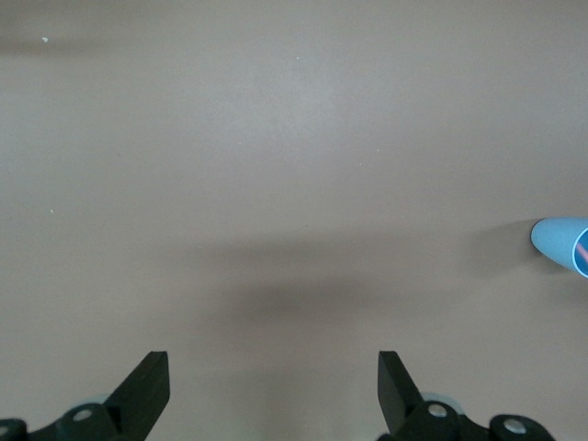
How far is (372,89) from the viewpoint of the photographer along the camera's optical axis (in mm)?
520

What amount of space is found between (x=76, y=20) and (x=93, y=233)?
308mm

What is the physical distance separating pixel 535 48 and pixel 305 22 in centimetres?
33.4

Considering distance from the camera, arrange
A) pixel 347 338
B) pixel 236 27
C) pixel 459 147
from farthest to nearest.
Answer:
1. pixel 347 338
2. pixel 459 147
3. pixel 236 27

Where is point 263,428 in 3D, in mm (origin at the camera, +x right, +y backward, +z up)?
(-59, -617, -356)

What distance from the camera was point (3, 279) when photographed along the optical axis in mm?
567

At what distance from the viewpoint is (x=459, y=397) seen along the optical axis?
0.609 metres

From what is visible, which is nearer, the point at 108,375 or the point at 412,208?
the point at 412,208

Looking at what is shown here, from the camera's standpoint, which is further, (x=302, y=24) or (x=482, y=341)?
(x=482, y=341)

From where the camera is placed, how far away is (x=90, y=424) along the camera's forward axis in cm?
10.0

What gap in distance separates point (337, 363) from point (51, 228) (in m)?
0.508

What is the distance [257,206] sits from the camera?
21.58 inches

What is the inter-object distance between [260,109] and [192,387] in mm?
470

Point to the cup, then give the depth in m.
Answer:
[560,243], 0.489 m

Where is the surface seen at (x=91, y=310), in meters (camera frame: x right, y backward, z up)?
(-0.336, -0.577, -0.141)

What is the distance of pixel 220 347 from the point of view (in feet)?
1.936

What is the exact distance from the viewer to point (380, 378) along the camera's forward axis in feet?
0.479

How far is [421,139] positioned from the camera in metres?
0.532
